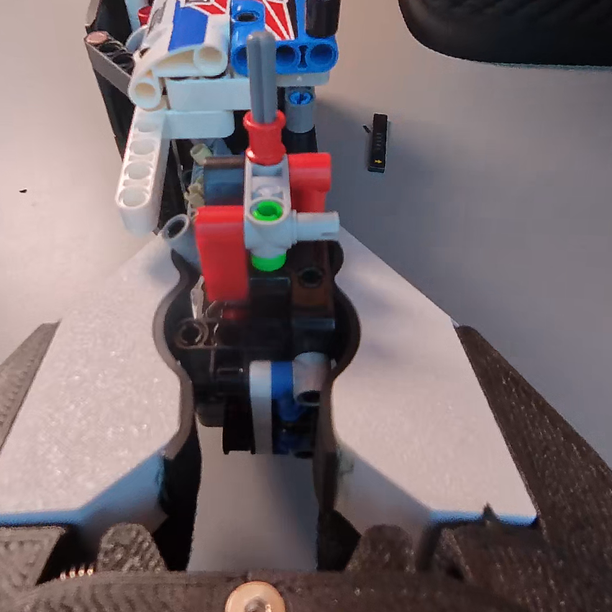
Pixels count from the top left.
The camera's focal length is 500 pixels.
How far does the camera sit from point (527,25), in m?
0.325 m from the camera.
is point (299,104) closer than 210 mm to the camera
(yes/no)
yes
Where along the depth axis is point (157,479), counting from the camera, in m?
Maybe 0.069 m.
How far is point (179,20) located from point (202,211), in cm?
Roughly 5.6 cm.
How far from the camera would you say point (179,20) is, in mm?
Its depth is about 107 mm.
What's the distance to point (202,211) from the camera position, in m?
About 0.083 m from the camera.
